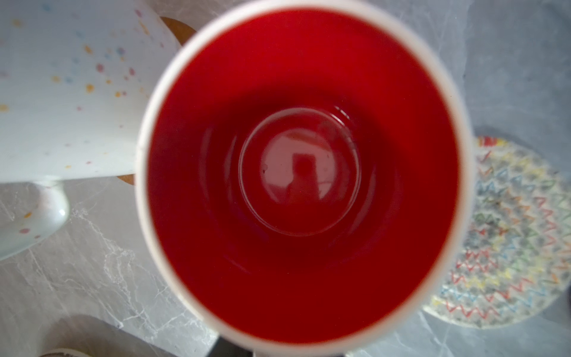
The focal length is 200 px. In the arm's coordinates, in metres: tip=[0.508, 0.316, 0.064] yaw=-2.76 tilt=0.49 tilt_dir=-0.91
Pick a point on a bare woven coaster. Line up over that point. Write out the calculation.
Bare woven coaster: pixel (508, 275)
Where the gripper would land: (286, 251)
Gap right in the image ≈ 0.129 m
Gap up in the image ≈ -0.006 m
Image right, in the arm's axes = (cos(yaw), sin(yaw)) = (cos(-2.76), sin(-2.76)) = (-0.928, -0.372)
Image up, in the arm's axes = (-sin(yaw), cos(yaw)) = (0.372, -0.928)
Move = gap right × image right + gap up × image up = 0.129 × (-0.928, -0.372) + (-0.006) × (0.372, -0.928) = (-0.122, -0.042) m
Target = tip + move = (0.508, 0.316) + (-0.122, -0.042) = (0.386, 0.274) m
Distance to move = √((-0.122)² + (-0.042)²) = 0.129 m
Lined up to begin with (within 0.02 m)? 0.129 ≥ 0.02, so no
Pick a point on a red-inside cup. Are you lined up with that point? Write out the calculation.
Red-inside cup: pixel (304, 159)
Where the gripper would land: (286, 251)
Gap right in the image ≈ 0.013 m
Gap up in the image ≈ 0.058 m
Image right, in the arm's axes = (cos(yaw), sin(yaw)) = (cos(-2.76), sin(-2.76)) = (-0.928, -0.372)
Image up, in the arm's axes = (-sin(yaw), cos(yaw)) = (0.372, -0.928)
Move = gap right × image right + gap up × image up = 0.013 × (-0.928, -0.372) + 0.058 × (0.372, -0.928) = (0.010, -0.059) m
Target = tip + move = (0.508, 0.316) + (0.010, -0.059) = (0.518, 0.257) m
Distance to move = √(0.010² + (-0.059)²) = 0.060 m
Lined up (within 0.02 m)? 0.060 ≥ 0.02, so no
